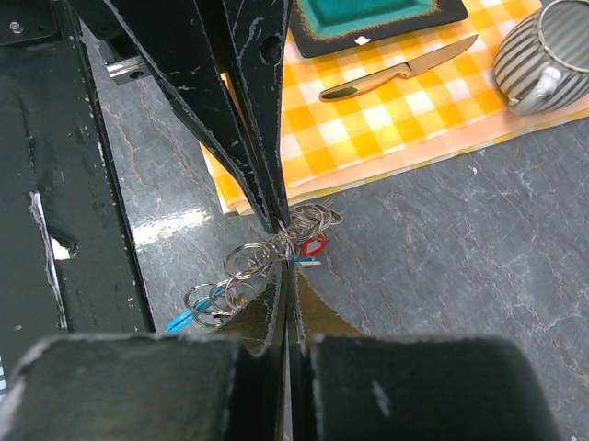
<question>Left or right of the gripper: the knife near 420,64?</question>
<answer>Right.</answer>
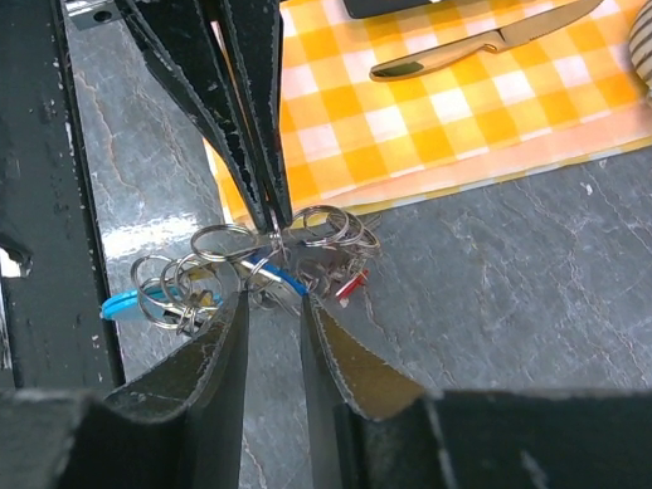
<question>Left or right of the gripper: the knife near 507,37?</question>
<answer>Right.</answer>
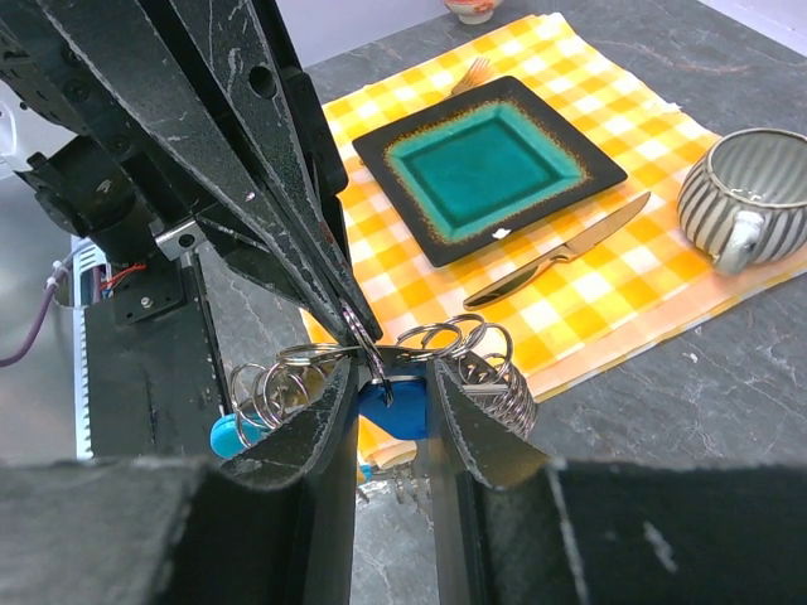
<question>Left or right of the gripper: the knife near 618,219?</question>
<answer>Right.</answer>
